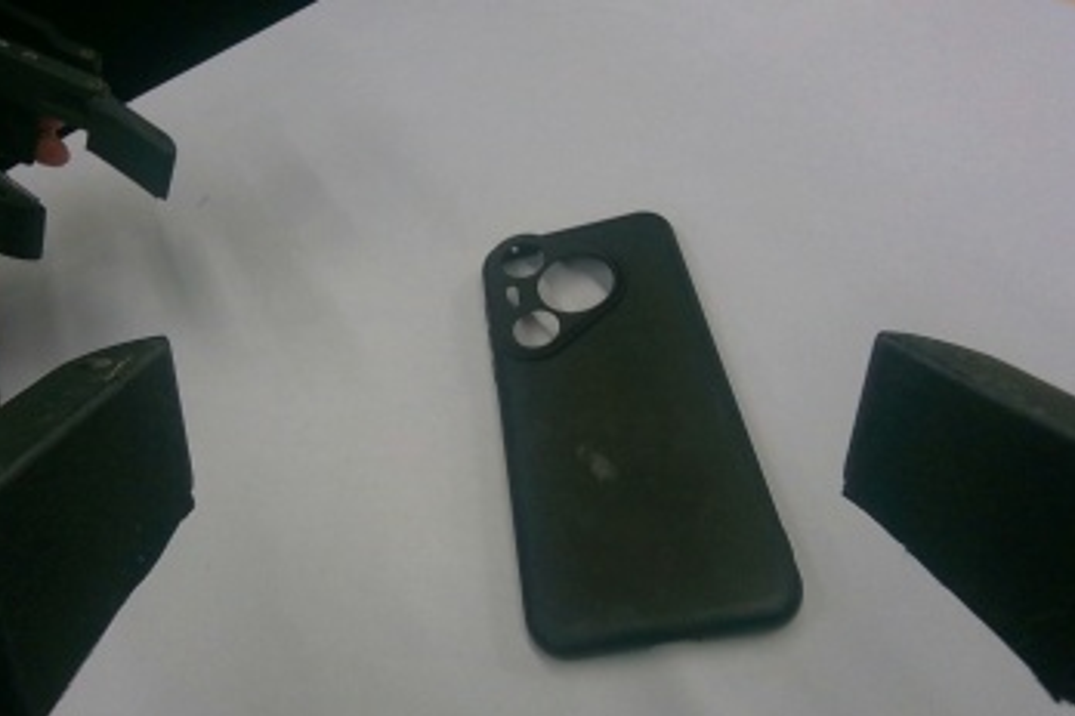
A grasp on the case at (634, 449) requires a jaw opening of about 3.0 inches.
